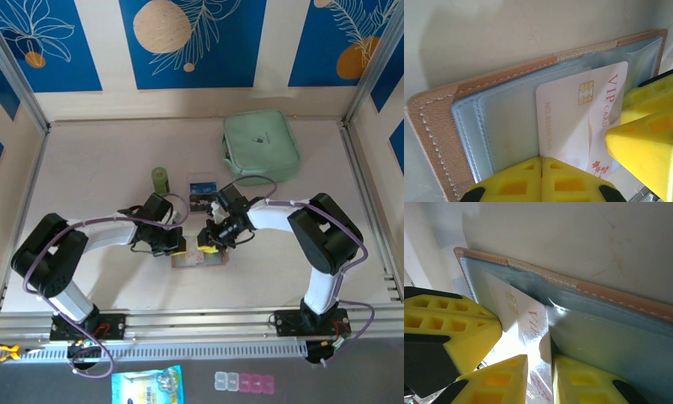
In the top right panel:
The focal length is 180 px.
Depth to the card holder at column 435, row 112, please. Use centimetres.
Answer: 6.2 centimetres
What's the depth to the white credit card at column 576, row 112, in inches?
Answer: 3.6 inches
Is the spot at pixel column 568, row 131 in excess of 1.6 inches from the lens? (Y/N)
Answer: Y
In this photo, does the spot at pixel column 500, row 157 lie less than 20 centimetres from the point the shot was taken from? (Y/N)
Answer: Y
